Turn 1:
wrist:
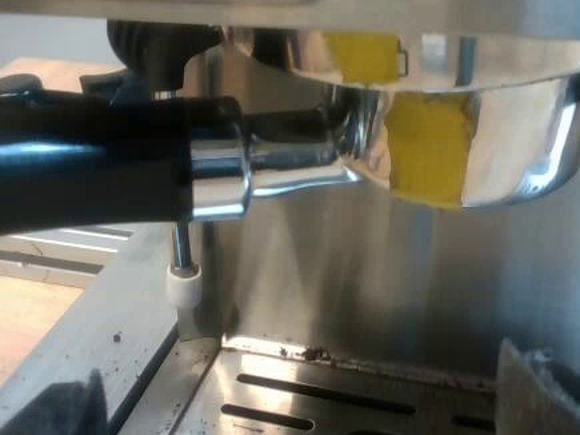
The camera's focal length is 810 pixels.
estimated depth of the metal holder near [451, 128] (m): 0.175
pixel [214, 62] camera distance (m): 0.255
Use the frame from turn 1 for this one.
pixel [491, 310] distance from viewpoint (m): 0.280
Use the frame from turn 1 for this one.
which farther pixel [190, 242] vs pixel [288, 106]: pixel [190, 242]
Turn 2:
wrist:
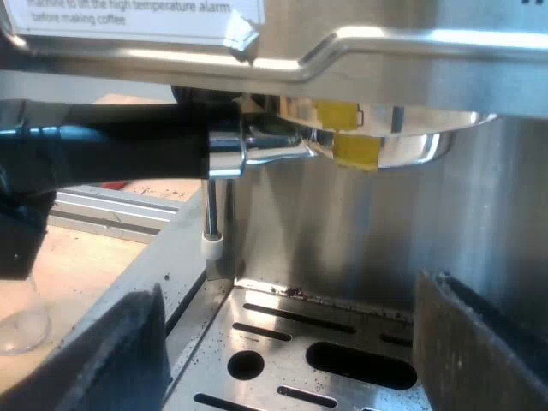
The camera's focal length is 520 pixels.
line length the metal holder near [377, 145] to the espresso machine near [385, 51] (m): 0.054
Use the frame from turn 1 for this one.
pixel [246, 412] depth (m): 0.289
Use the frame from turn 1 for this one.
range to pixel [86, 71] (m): 0.654
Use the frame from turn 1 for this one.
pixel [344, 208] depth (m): 0.273
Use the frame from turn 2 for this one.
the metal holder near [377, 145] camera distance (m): 0.166
